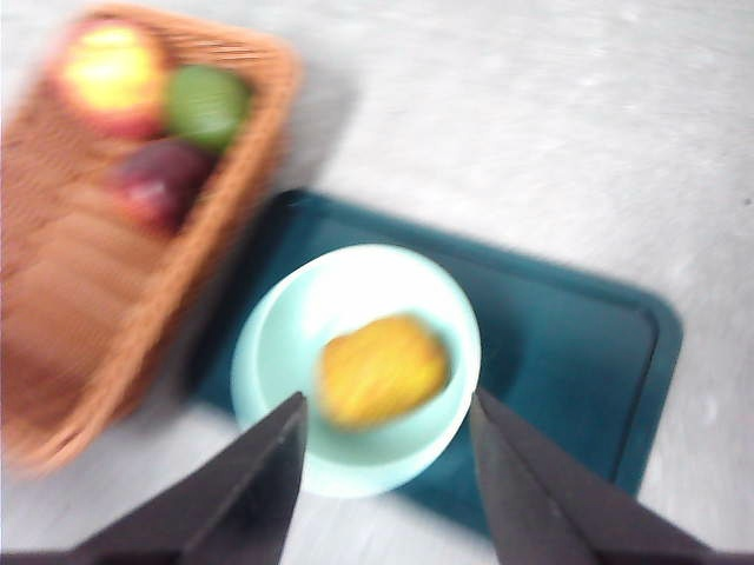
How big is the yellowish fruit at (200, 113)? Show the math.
Real size ≈ 4.9 cm
Opposite edges: (188, 139), (222, 70)
Size in the image = sqrt((222 - 188)^2 + (139 - 70)^2) = 77 px
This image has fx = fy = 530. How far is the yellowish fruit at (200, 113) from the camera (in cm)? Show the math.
Depth = focal length * real size / size in the image = 530 * 4.9 / 77 = 33.7 cm
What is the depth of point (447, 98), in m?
0.376
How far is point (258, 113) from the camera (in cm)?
32.7
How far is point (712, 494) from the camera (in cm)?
26.5
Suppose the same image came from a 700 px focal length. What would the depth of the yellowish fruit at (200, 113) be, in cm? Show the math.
Depth = focal length * real size / size in the image = 700 * 4.9 / 77 = 44.5 cm
